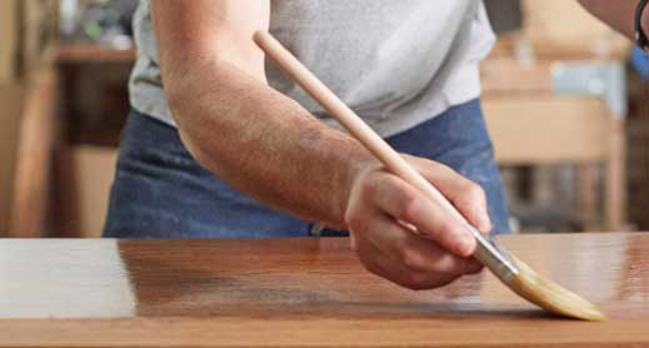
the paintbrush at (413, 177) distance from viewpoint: 140.9 cm
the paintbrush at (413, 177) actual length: 32.0 cm
